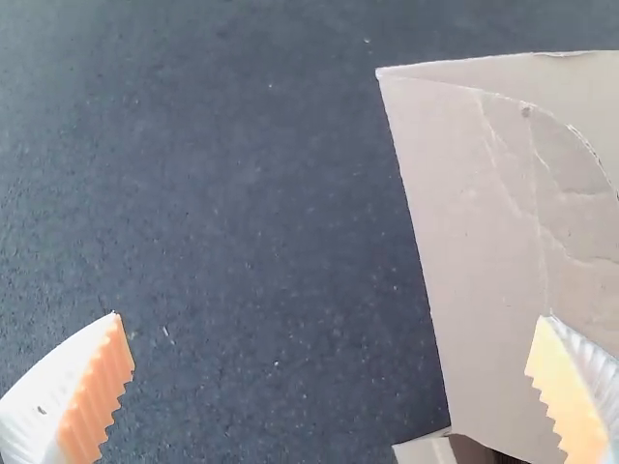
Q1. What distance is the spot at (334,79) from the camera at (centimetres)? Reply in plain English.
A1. From the viewpoint of this photo, the spot at (334,79) is 35.1 centimetres away.

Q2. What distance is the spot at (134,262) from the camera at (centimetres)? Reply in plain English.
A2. From the viewpoint of this photo, the spot at (134,262) is 28.5 centimetres away.

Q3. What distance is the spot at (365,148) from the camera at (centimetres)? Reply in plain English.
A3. From the viewpoint of this photo, the spot at (365,148) is 32.8 centimetres away.

